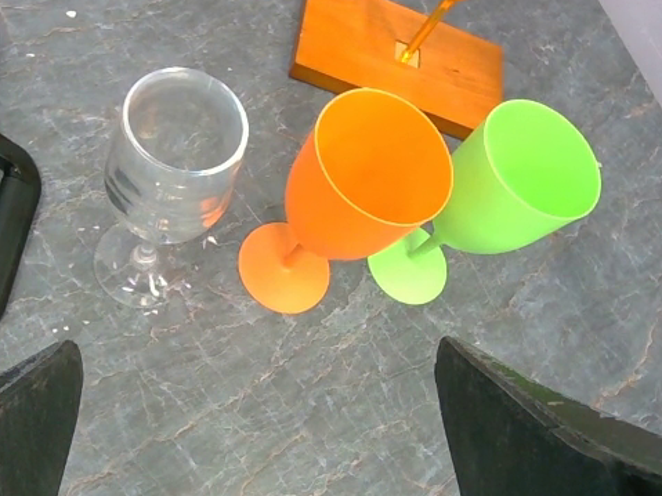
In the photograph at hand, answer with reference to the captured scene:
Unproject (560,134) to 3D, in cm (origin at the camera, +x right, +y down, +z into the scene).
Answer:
(14.4, -7.1, 39.9)

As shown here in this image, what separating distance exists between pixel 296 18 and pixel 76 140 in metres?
0.250

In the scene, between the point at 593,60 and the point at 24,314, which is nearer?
the point at 24,314

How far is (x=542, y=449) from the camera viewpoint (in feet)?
0.311

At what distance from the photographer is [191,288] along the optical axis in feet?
1.401

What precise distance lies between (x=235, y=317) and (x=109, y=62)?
0.232 metres

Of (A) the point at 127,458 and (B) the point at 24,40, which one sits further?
(B) the point at 24,40

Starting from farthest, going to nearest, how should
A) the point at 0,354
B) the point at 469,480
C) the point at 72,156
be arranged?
the point at 72,156 → the point at 0,354 → the point at 469,480

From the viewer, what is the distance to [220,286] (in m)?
0.436

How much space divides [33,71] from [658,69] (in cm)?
71.2

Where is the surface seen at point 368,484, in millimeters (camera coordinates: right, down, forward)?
(26, 169, 421)

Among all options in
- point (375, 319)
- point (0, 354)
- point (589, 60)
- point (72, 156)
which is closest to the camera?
point (0, 354)

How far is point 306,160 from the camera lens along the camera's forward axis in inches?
12.68

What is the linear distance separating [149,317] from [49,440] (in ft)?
0.976

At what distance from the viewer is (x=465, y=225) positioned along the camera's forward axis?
1.301ft

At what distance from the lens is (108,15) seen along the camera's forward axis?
49.2 cm

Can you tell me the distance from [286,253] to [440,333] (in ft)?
0.470

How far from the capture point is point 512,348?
0.520 metres

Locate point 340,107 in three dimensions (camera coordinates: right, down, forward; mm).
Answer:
(4, -77, 336)

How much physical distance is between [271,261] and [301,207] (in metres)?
0.126

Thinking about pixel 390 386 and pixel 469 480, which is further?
pixel 390 386

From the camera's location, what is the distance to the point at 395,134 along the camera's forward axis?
0.361 metres

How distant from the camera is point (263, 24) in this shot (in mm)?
556
